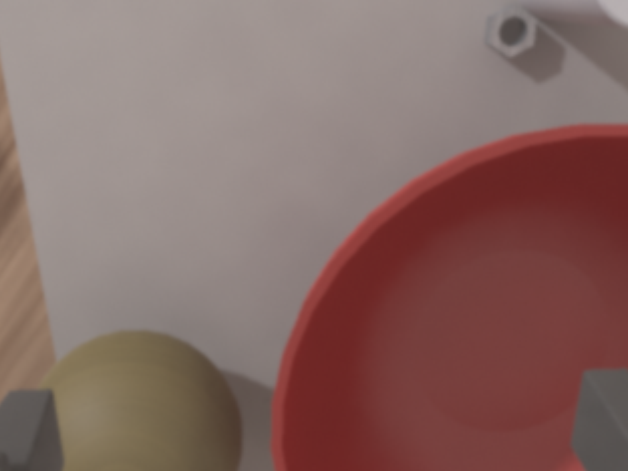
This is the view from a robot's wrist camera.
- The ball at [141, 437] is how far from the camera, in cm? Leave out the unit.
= 23.2
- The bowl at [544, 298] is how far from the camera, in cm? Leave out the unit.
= 29.4
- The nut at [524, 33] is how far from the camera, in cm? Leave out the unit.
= 27.0
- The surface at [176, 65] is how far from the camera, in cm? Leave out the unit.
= 26.8
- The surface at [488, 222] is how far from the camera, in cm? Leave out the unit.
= 28.2
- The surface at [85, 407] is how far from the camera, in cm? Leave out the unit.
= 23.5
